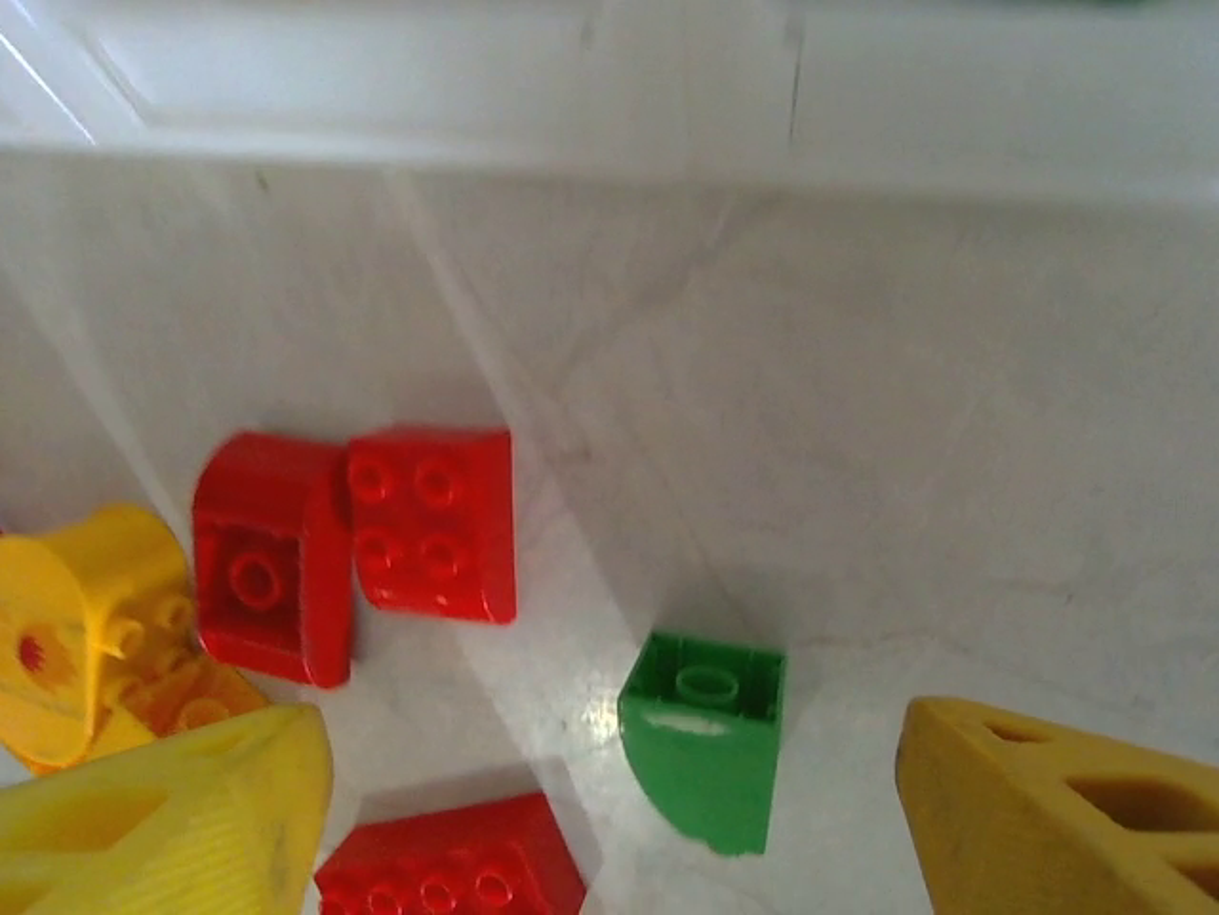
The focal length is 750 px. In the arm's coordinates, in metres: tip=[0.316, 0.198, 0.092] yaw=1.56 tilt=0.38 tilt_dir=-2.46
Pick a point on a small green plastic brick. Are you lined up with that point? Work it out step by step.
Small green plastic brick: at (699, 704)
Where the gripper would land: (698, 558)
Error right in the image ≈ 0.003 m
Error up in the image ≈ -0.023 m
Image right, in the arm's axes = (cos(yaw), sin(yaw)) = (cos(1.56), sin(1.56)) = (0.011, 1.000)
Image up, in the arm's axes = (-sin(yaw), cos(yaw)) = (-1.000, 0.011)
Move = error right × image right + error up × image up = 0.003 × (0.011, 1.000) + (-0.023) × (-1.000, 0.011) = (0.023, 0.003) m
Target = tip + move = (0.316, 0.198) + (0.023, 0.003) = (0.339, 0.201) m
Distance to move = √(0.023² + 0.003²) = 0.023 m
Lined up (within 0.02 m)? 0.023 ≥ 0.02, so no
